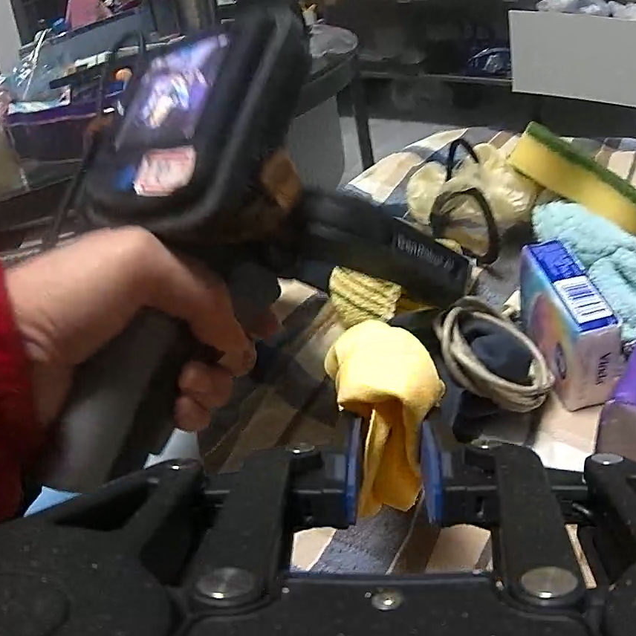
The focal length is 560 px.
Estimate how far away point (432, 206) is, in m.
0.383
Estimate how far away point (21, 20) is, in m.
2.648
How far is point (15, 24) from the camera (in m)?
2.527
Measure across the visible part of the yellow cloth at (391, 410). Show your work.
Real span: about 5.1 cm
Edge pixels: (370, 319), (414, 504)
Span in the image = sqrt((414 - 370)^2 + (504 - 319)^2) = 190 px
